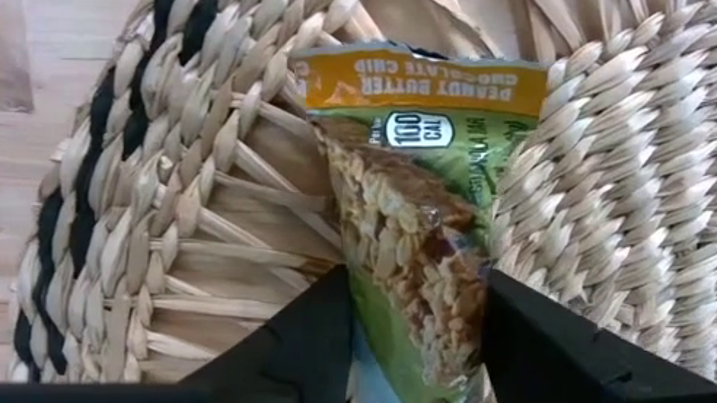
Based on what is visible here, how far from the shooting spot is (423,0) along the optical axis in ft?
0.29

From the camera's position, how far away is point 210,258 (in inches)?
4.08

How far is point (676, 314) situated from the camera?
0.395 ft

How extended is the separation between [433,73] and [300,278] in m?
0.05

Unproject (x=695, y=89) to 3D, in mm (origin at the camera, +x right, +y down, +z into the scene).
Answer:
(74, -25, 99)

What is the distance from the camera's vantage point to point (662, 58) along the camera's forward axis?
0.10 meters

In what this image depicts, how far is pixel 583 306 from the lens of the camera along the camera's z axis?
11.5cm

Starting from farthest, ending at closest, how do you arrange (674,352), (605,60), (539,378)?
(674,352) → (605,60) → (539,378)

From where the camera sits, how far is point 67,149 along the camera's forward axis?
0.10 metres

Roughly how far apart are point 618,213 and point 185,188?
9.7 cm

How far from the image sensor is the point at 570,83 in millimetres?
96

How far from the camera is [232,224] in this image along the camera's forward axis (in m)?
0.10

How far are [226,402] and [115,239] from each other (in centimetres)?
7.7

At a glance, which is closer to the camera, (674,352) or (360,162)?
(360,162)

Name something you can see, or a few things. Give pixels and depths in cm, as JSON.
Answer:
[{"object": "green granola bar", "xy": [411, 220], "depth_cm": 7.7}]

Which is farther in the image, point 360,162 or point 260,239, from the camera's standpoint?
point 260,239

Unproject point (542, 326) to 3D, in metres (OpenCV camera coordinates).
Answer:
(0.029, 0.020, 0.072)

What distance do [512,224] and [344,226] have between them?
0.04m
